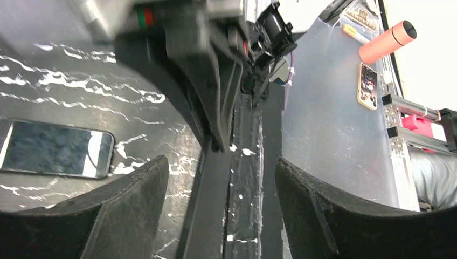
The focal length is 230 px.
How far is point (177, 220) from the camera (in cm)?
38.6
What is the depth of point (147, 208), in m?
0.105
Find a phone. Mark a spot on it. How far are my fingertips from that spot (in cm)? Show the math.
Where the fingertips would meet: at (220, 159), depth ≈ 14.9 cm
Phone: at (44, 148), depth ≈ 33.0 cm
Ahead = object depth − fingertip depth = 33.0 − 14.9 = 18.1 cm
Right of the fingertips ≈ -25.5 cm
Down from the fingertips ≈ 0.6 cm
Straight-line distance = √(ahead² + right² + down²) = √(18.1² + (-25.5)² + 0.6²) = 31.3 cm
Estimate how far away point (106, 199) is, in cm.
7.7
